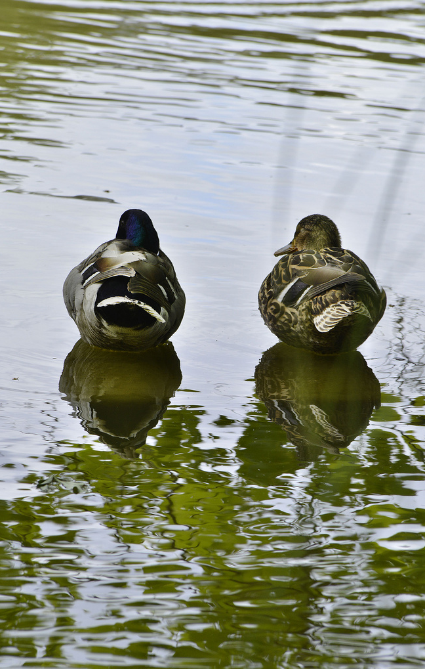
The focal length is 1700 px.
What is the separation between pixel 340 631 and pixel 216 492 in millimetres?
1838

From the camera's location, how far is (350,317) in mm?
10297

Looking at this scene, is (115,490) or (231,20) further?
(231,20)

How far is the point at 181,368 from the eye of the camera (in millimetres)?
10555

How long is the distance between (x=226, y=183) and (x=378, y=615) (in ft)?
36.1

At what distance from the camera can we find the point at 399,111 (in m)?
21.7

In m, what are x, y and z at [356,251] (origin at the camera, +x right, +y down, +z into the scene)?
(1.17, -0.68, 13.82)

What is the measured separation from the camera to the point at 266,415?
9.39m

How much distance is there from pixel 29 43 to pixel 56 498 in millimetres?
18736

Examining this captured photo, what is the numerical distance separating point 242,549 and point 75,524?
71 centimetres

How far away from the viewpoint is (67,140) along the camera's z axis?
18.4 m

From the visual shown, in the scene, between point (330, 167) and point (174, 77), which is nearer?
point (330, 167)

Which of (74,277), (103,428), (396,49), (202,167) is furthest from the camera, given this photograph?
(396,49)

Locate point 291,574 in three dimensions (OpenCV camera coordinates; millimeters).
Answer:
(300, 910, 6450)

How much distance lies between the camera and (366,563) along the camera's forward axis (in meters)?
6.61

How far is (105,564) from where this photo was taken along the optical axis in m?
6.42

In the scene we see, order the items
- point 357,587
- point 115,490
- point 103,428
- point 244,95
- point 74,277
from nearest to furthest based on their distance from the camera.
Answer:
point 357,587, point 115,490, point 103,428, point 74,277, point 244,95

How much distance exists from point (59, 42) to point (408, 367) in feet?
53.2

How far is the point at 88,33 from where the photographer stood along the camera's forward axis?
27169 mm

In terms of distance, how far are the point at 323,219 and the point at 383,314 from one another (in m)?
1.00

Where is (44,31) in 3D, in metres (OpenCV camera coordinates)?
(-2.64, -4.76, 26.67)

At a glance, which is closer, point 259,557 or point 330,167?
point 259,557

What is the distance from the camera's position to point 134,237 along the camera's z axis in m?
11.8
